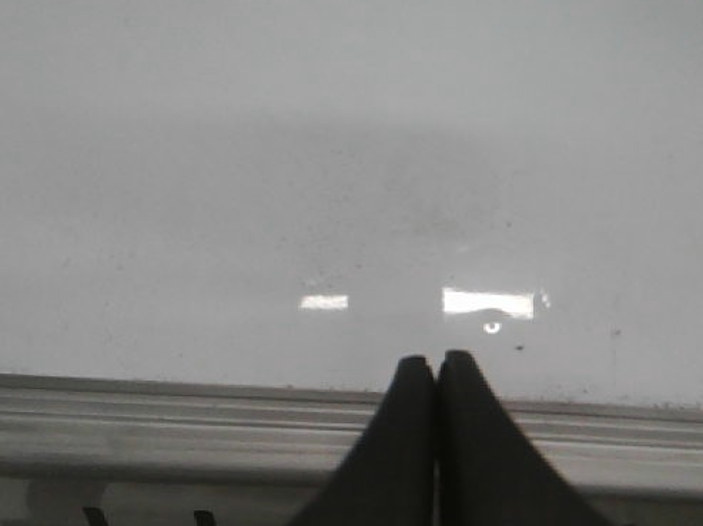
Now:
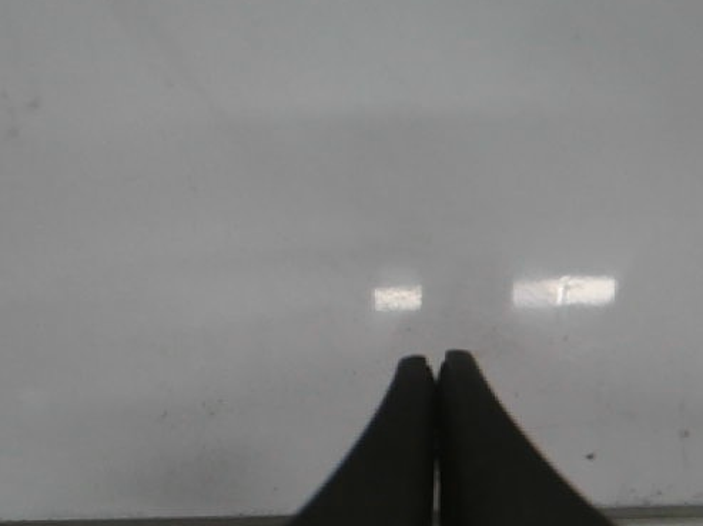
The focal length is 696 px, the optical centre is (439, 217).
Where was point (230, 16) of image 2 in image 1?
out of view
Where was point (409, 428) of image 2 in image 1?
on the gripper
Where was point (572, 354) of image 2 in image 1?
[516, 245]
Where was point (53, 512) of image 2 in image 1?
out of view
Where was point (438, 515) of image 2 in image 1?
on the gripper
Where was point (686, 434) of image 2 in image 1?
[618, 339]
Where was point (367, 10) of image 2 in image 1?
out of view
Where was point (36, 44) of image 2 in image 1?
out of view
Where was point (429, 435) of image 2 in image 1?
on the gripper
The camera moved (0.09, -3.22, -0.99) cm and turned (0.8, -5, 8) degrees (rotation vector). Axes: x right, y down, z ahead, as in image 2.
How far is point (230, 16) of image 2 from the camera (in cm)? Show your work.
Same point in image 1: out of view, so can't triangulate
Depth by eye ≈ 19.9 cm
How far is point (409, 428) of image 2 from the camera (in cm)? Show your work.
Same point in image 1: it moves with the camera, so can't triangulate
Depth by eye ≈ 8.9 cm
